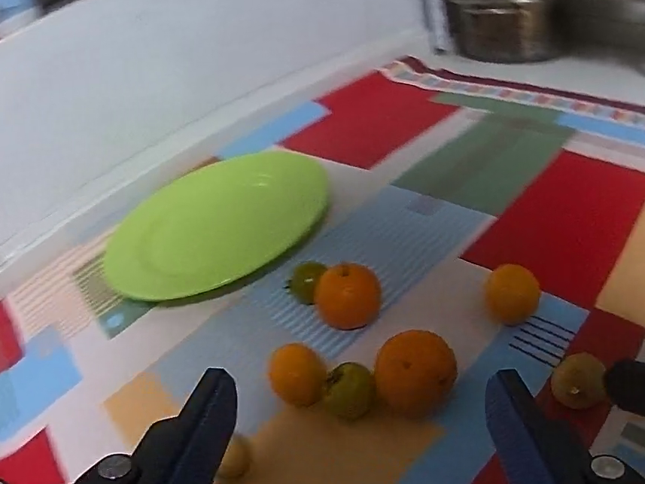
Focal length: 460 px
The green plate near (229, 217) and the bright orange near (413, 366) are 26.5 cm apart.
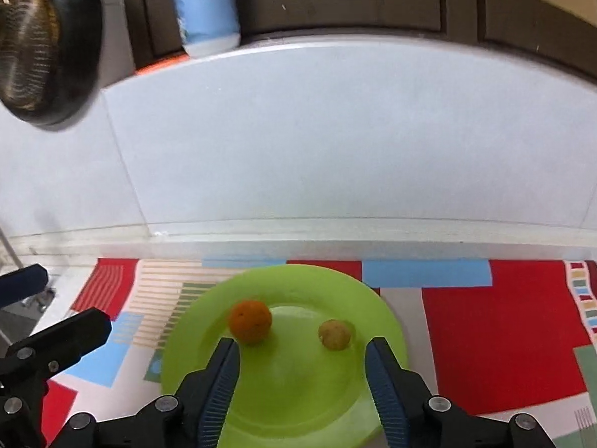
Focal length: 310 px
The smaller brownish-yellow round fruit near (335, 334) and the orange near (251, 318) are 7.5 cm apart.
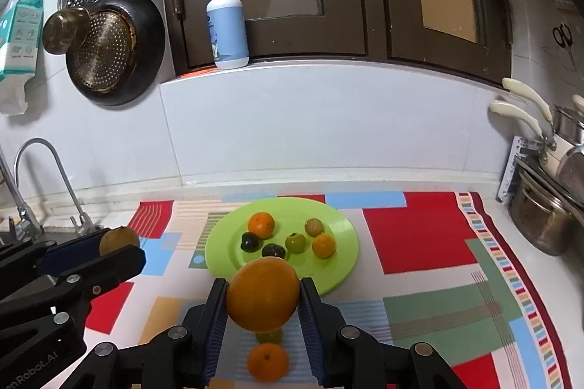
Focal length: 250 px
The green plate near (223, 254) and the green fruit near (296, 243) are 10.4 cm apart.
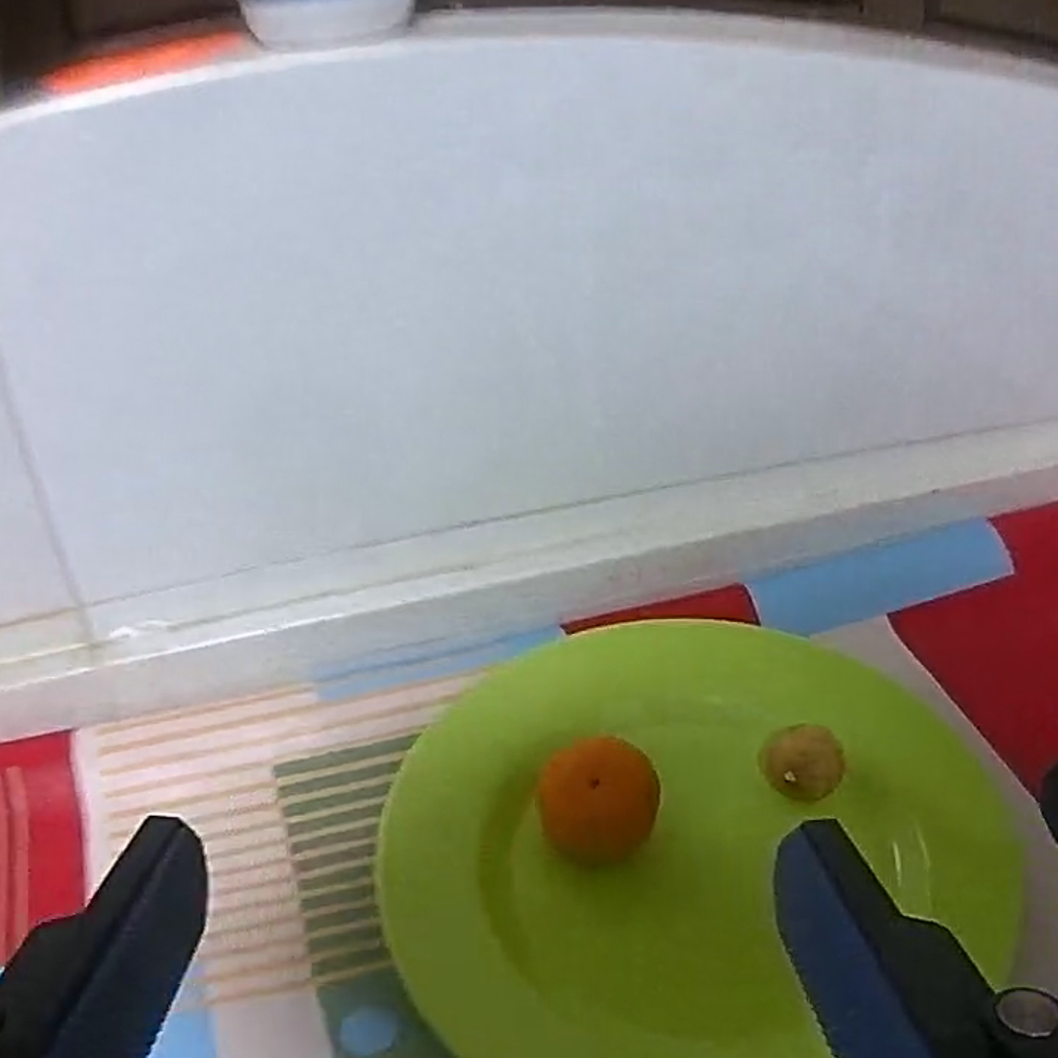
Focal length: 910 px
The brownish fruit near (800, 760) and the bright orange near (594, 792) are 7.8 cm apart.
